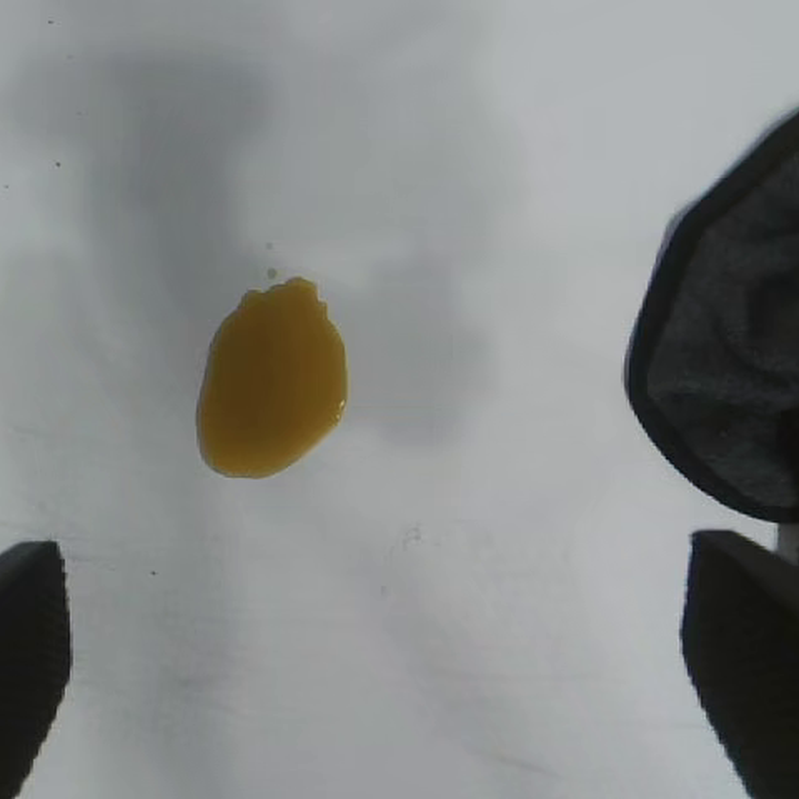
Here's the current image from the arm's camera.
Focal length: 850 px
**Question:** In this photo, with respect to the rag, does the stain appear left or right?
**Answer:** left

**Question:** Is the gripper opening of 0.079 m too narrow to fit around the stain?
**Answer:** no

